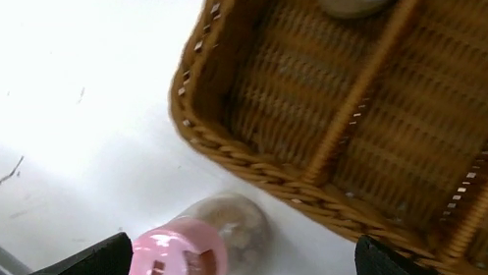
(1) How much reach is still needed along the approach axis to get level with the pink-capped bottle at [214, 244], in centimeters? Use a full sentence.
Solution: The fingertips would draw level with the pink-capped bottle at [214, 244] after a forward move of 3 centimeters.
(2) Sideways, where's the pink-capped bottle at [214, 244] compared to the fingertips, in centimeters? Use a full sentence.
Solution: Taken left-right from the claw, the pink-capped bottle at [214, 244] is located 2 centimeters to the left.
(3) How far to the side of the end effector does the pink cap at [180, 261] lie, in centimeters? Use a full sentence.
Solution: Taken left-right from the claw, the pink cap at [180, 261] is located 3 centimeters to the left.
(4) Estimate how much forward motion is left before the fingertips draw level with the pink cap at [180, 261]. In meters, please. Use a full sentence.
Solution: The approach-axis offset between the TCP and the pink cap at [180, 261] is 0.02 meters.
